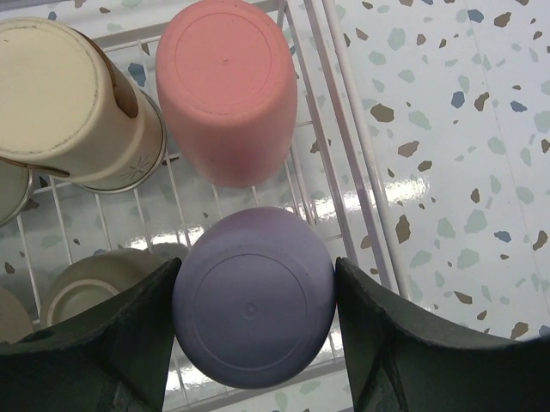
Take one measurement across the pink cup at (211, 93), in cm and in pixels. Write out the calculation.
Real span ≈ 5.7 cm
Endpoints: (158, 93), (296, 93)
Apparent span = 296 - 158 = 138 px
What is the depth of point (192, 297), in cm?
11.1
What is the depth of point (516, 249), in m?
0.29
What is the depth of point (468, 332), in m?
0.07
